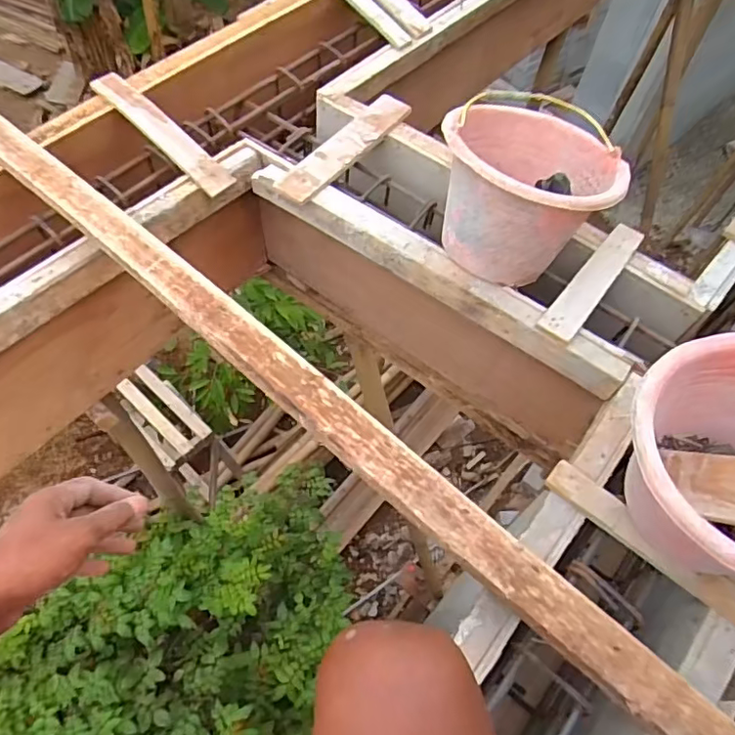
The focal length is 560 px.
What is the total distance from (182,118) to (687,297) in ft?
3.188

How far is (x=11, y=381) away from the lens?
98.2cm

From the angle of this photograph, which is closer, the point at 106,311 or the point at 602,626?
the point at 602,626

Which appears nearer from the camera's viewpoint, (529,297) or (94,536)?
(94,536)

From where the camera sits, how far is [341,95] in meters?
1.116

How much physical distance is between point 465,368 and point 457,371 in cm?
2.3

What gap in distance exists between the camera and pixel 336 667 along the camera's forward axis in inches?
15.70

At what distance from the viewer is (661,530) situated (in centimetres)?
70.6

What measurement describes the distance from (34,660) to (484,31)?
2092 mm

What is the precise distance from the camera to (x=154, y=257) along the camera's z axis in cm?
82.0

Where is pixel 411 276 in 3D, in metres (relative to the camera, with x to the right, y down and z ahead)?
(0.075, -0.155, 0.952)

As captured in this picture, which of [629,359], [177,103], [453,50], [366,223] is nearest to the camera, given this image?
[629,359]

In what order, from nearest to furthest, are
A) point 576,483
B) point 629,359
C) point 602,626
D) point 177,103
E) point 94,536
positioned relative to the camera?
point 94,536 < point 602,626 < point 576,483 < point 629,359 < point 177,103

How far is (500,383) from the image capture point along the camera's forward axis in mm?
1137

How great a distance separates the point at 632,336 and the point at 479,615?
52.5 cm

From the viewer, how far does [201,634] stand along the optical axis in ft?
6.250

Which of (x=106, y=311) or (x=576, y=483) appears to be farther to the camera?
(x=106, y=311)

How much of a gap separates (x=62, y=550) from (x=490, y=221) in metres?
0.673

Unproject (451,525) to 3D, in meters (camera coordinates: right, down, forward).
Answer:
(0.100, 0.188, 0.671)

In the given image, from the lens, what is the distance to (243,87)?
117.7 centimetres

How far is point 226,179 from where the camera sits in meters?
1.005

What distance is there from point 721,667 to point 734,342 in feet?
1.263

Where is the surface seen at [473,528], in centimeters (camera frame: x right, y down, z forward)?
(12.6, 19.1, 67.0)
